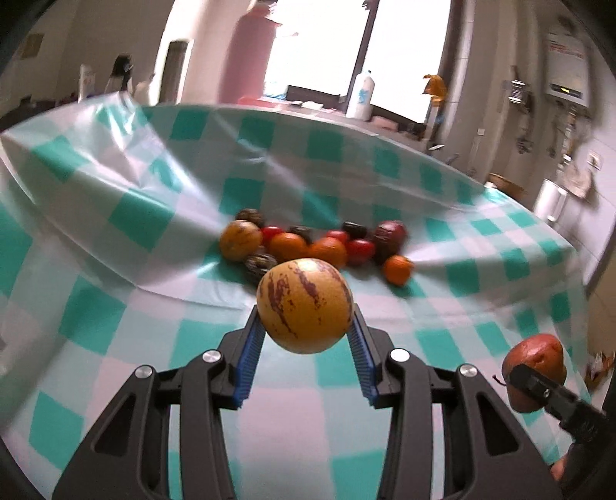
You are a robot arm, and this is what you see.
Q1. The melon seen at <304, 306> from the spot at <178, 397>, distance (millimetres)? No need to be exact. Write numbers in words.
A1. Sixty millimetres.

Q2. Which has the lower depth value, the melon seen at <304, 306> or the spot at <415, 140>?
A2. The melon seen at <304, 306>.

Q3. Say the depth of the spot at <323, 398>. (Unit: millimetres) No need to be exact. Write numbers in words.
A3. One hundred fifty-two millimetres.

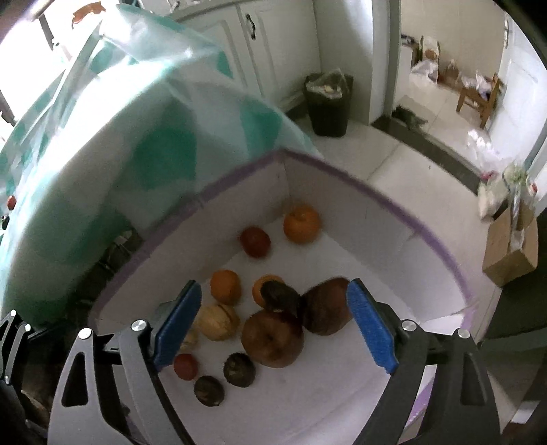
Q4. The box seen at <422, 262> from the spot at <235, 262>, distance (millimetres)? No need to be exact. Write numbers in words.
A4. Two hundred thirty-two millimetres.

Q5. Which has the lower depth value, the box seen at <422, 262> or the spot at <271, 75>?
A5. The box seen at <422, 262>.

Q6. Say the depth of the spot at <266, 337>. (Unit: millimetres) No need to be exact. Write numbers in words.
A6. One hundred eighty-five millimetres.

